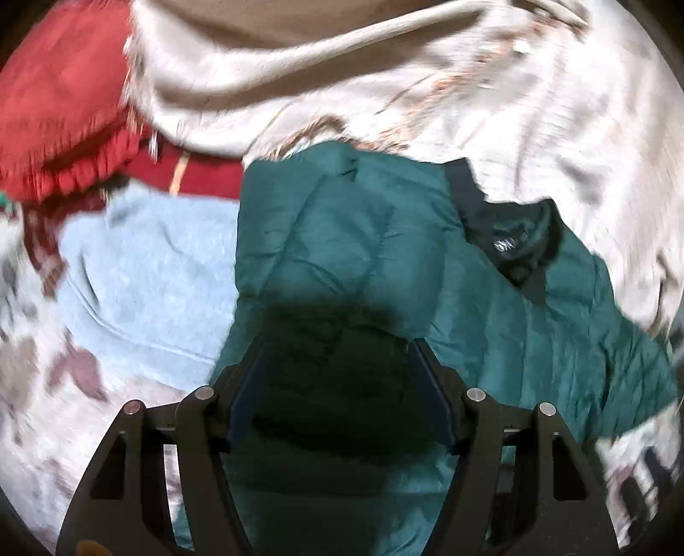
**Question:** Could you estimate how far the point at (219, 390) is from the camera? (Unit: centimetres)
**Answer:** 7.7

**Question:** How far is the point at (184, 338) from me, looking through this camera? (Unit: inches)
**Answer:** 6.8

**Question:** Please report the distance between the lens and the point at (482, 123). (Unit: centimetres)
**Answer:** 23.3

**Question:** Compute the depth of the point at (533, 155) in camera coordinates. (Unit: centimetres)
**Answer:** 23.5

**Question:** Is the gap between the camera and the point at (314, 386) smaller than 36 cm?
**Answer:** yep

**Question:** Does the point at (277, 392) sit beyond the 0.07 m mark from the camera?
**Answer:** yep

